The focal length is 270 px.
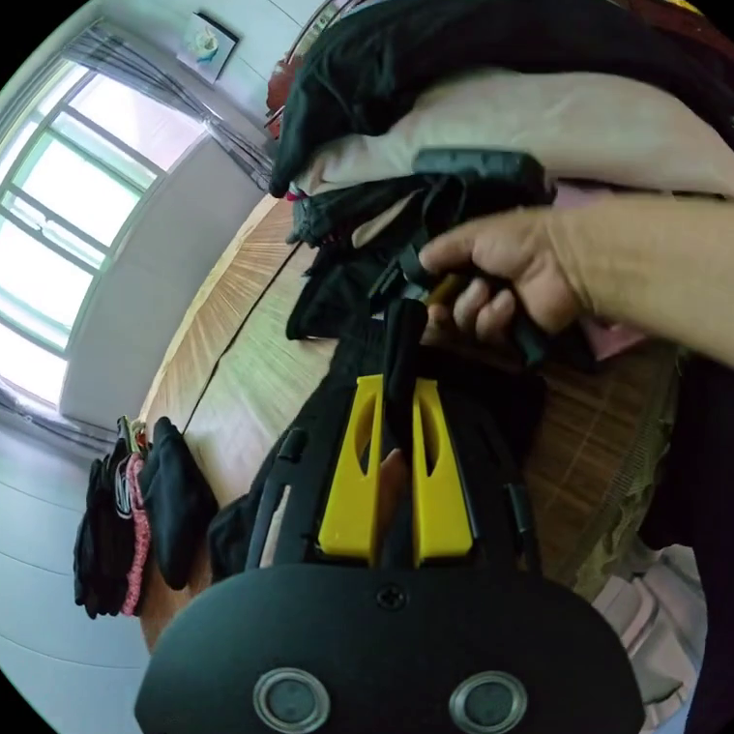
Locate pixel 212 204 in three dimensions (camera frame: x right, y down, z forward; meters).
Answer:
(-1.277, -1.328, 1.825)

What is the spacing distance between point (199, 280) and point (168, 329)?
462 millimetres

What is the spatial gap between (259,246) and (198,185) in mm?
1546

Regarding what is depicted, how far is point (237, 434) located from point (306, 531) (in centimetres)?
52.0

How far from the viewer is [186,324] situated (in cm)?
127.7

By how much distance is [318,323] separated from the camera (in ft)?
1.501

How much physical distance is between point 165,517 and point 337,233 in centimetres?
70.2

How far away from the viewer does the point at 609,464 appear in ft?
0.553

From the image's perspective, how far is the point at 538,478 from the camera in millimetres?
202

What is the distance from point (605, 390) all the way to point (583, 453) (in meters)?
0.064

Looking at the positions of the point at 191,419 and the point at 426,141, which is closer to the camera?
the point at 426,141

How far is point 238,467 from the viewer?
46.8 cm

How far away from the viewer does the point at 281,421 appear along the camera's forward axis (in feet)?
1.450

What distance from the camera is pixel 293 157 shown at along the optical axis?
0.429 meters

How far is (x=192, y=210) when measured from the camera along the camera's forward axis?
5.727 feet

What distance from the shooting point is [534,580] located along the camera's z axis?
4.1 cm

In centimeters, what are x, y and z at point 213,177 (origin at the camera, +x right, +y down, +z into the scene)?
(-127.8, -155.1, 174.2)

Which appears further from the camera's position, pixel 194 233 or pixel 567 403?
pixel 194 233

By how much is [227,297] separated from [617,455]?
1126 mm

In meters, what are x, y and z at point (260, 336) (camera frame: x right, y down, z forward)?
(-0.249, -0.074, 0.614)

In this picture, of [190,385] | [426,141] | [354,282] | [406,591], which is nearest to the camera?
[406,591]

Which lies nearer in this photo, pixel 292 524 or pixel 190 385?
pixel 292 524

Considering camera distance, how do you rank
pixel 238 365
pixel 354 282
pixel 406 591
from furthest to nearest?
pixel 238 365, pixel 354 282, pixel 406 591
